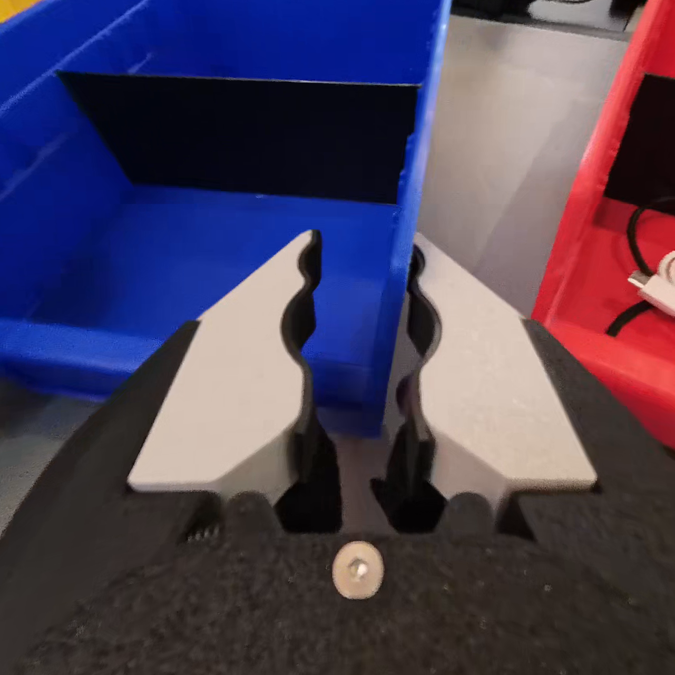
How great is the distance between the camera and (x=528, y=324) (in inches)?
3.54

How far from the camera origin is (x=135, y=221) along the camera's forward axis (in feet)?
0.864

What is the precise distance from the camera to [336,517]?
0.167 metres

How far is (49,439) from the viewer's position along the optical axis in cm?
19.8

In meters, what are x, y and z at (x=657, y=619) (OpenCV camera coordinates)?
(0.037, 0.032, 0.052)

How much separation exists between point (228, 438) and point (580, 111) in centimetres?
34.8

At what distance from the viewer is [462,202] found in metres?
0.249

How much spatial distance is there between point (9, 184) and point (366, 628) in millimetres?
253

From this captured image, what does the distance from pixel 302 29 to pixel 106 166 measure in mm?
172

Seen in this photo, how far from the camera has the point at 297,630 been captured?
0.050 meters

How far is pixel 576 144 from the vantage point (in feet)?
0.877

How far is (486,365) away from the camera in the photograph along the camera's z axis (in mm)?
82

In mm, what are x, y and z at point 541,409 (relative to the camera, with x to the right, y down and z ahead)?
(36, 12, 74)

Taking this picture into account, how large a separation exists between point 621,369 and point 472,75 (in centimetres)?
31.2

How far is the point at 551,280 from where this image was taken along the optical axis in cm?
13.5

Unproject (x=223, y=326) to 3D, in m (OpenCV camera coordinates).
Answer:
(-0.024, -0.003, 0.095)
